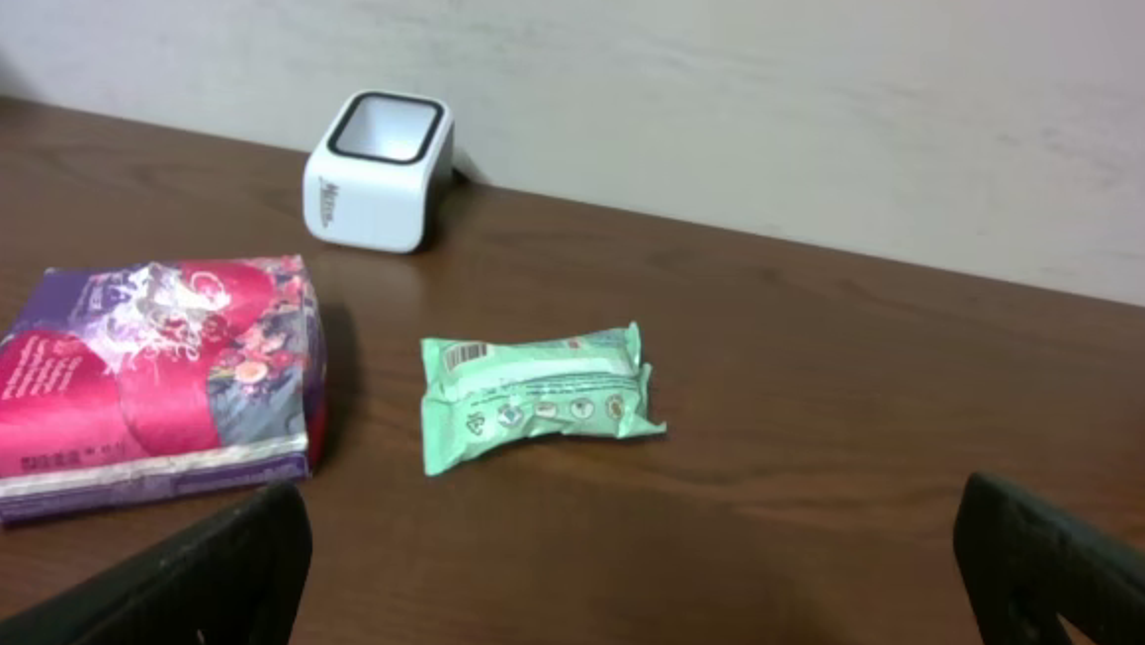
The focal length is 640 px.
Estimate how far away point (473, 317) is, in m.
0.426
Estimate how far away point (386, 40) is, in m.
0.559
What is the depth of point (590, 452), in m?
0.335
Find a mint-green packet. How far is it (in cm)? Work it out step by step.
Pixel: (513, 392)
Endpoints: (422, 408), (650, 366)
Span in pixels = √((650 - 422)² + (408 - 366)²) = 232 px
Real span ≈ 12.4 cm
Distance = focal length · real span / span in pixels = 640 · 12.4 / 232 = 34.2 cm
